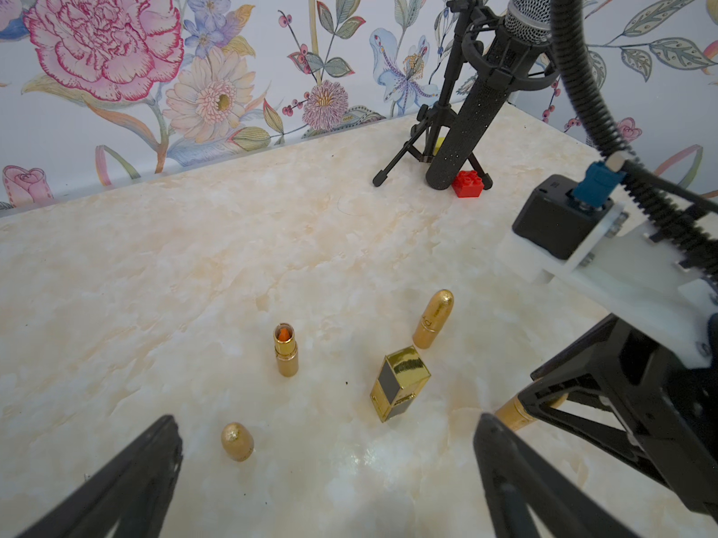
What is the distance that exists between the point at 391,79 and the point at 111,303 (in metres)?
0.56

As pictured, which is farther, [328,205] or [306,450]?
[328,205]

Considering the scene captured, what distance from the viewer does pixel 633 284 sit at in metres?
0.16

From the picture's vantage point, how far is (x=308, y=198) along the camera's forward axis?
0.42 meters

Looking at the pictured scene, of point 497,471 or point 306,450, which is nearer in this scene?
point 497,471

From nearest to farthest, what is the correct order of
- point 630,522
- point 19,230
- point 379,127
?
point 630,522
point 19,230
point 379,127

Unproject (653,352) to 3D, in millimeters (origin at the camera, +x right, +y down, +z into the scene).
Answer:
(134, 36, 155)

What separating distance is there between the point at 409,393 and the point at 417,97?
597mm

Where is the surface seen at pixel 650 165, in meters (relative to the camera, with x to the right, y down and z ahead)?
(0.524, -0.177, 0.602)

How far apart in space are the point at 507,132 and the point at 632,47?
0.23m

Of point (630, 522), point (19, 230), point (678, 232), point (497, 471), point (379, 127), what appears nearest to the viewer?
point (497, 471)

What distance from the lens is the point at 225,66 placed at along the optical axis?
404mm

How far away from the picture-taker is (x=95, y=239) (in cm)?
32.8

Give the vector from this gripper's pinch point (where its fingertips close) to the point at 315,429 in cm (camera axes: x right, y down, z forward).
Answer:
(-2.7, 7.3, 14.9)

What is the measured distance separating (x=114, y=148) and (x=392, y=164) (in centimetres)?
39.6

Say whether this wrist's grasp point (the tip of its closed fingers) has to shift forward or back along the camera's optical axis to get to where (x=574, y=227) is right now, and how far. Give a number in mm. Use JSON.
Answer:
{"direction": "forward", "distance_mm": 58}

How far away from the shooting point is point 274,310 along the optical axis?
30.4 cm

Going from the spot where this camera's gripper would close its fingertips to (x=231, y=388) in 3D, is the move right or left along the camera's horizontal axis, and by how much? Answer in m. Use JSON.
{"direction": "left", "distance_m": 0.102}

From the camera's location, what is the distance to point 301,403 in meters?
0.25

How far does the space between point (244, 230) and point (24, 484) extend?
0.27 metres

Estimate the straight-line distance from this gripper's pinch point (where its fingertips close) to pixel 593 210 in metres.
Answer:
0.15

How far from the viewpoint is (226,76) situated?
0.41 meters

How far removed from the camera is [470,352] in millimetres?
305

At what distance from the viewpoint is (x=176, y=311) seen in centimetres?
28.8

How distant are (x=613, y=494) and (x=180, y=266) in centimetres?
42.6

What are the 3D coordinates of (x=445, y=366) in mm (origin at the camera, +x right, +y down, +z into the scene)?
(78, 85, 293)
